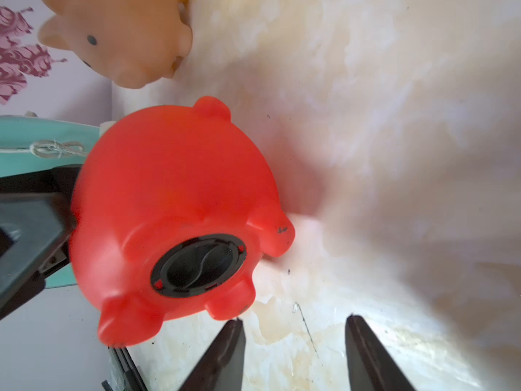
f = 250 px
**Sideways distance, fingertips to the peach-tan plastic piggy bank seen at [116, 21]? A rough figure will do. Tell me briefly.**
Roughly 152 mm left.

**In the gripper frame, where vertically is the peach-tan plastic piggy bank seen at [116, 21] compared with the gripper's line of pointing? A rough figure will do. Tell me briefly.**
Should be 116 mm up.

**Would moving the gripper 80 mm in its pointing direction leave it still before the peach-tan plastic piggy bank seen at [116, 21]?**
Yep.

